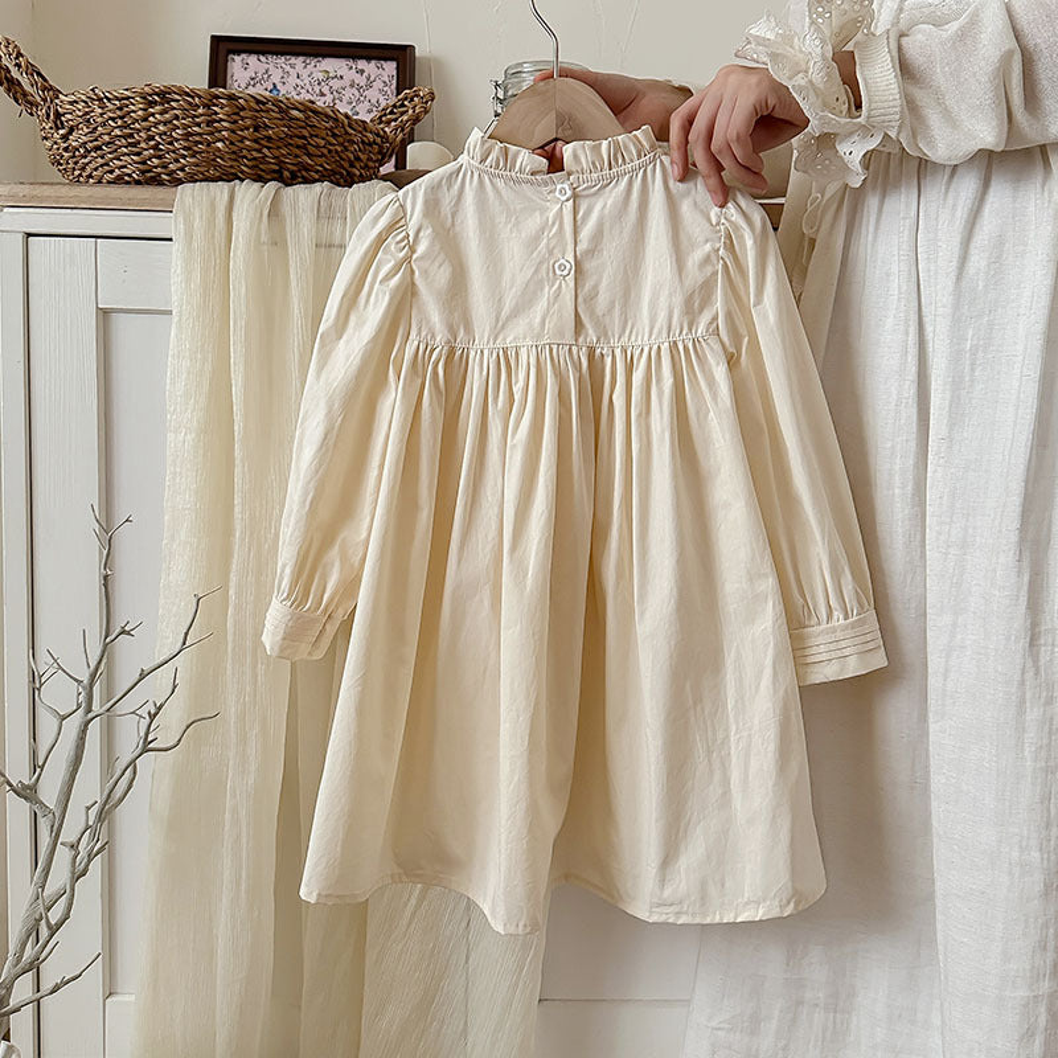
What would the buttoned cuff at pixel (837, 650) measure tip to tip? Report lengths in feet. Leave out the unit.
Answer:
0.2
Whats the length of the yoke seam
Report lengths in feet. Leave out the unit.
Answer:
0.8
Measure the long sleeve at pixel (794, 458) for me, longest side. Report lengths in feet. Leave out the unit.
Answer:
1.2
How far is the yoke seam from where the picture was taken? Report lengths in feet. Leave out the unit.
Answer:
4.2
